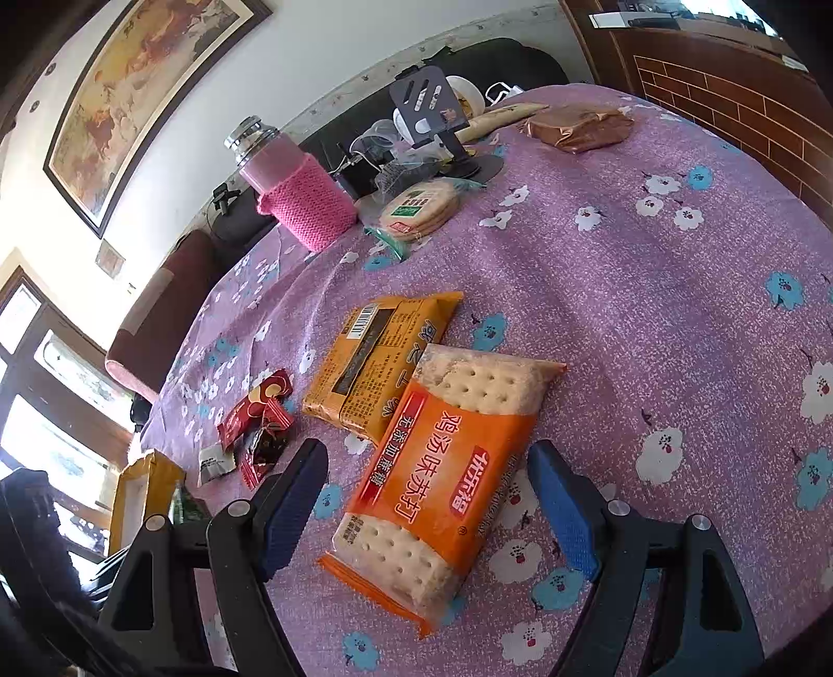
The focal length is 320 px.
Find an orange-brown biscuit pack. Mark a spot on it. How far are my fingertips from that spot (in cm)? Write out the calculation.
Where the fingertips would meet: pixel (427, 446), depth ≈ 12.9 cm
Orange-brown biscuit pack: pixel (376, 360), depth ≈ 17.2 cm
Ahead = object depth − fingertip depth = 17.2 − 12.9 = 4.3 cm
Right of the fingertips ≈ -2.8 cm
Down from the fingertips ≈ -3.6 cm
Distance = √(ahead² + right² + down²) = √(4.3² + (-2.8)² + (-3.6)²) = 6.3 cm
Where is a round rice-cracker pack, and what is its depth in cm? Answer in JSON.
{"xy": [423, 209], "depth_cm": 25.4}
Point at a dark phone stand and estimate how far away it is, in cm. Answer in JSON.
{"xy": [431, 108], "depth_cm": 23.8}
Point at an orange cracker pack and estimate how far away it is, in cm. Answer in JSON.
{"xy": [442, 479], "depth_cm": 11.6}
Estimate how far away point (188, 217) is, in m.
1.429
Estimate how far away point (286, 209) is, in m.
0.301
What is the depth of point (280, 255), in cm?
45.3
